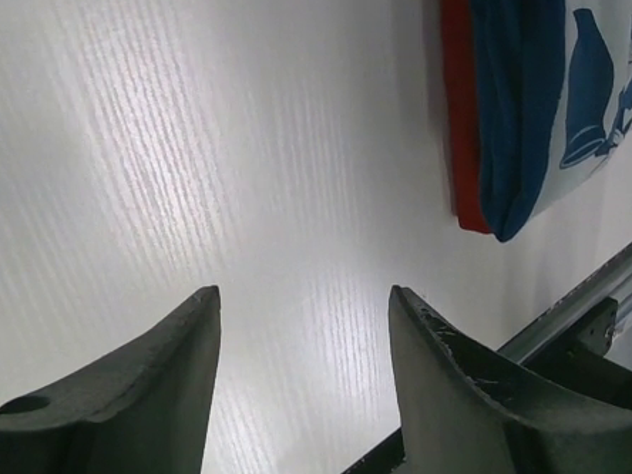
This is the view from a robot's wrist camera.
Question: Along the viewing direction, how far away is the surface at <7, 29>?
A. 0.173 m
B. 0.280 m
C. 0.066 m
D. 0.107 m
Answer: A

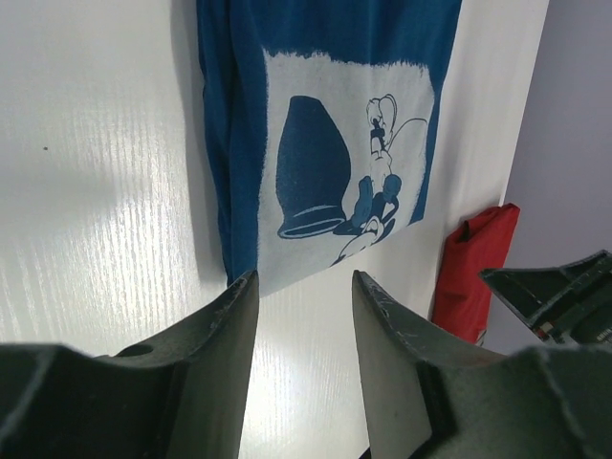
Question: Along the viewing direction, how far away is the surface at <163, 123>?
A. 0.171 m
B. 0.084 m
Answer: A

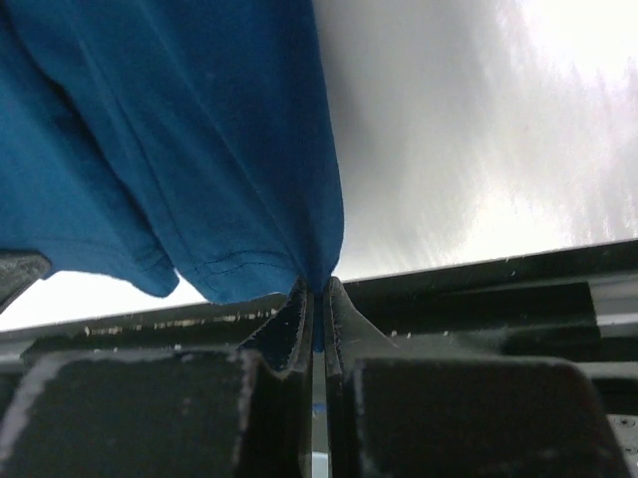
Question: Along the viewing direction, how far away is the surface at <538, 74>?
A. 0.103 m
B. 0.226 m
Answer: A

